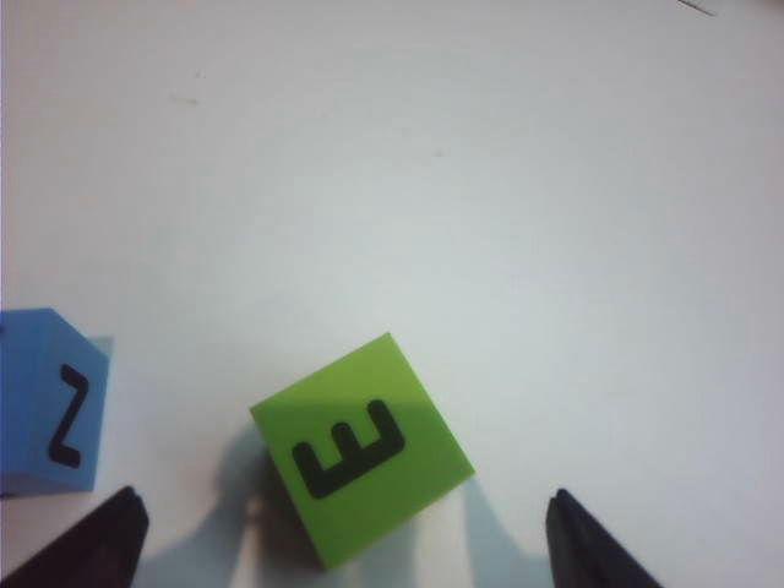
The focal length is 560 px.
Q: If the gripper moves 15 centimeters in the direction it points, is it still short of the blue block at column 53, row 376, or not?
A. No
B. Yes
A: A.
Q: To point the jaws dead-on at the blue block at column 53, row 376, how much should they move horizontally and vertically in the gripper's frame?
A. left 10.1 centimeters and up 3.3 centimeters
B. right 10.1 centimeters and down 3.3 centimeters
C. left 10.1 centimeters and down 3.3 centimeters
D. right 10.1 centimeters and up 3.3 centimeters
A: C.
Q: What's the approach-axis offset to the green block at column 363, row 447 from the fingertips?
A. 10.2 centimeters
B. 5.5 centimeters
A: B.
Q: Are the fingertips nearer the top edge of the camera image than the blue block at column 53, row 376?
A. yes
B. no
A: B.
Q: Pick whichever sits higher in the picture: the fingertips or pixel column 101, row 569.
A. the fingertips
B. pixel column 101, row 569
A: A.
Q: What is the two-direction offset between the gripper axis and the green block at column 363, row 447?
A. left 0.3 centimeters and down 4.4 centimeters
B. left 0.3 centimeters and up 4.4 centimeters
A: A.
